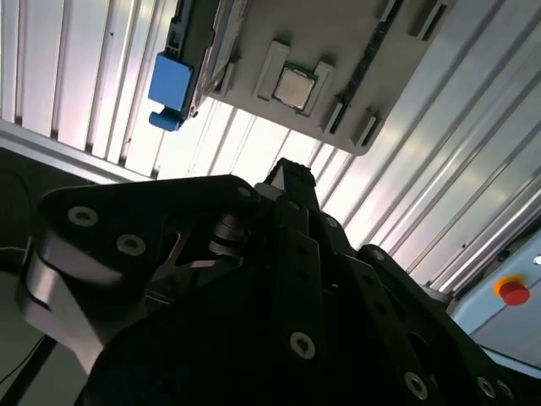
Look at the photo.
- the spot at pixel (193, 62) distance from viewpoint: 187 mm
- the spot at pixel (340, 63) observed depth: 321 mm
- distance camera to the spot at pixel (527, 237): 396 mm
- greater camera distance (the spot at pixel (46, 106), the spot at pixel (297, 41)): the spot at pixel (46, 106)
- est. distance the spot at pixel (145, 63) to the spot at pixel (527, 237): 475 mm
- the spot at pixel (493, 111) depth value: 343 mm
- the spot at pixel (145, 63) z-depth: 338 mm
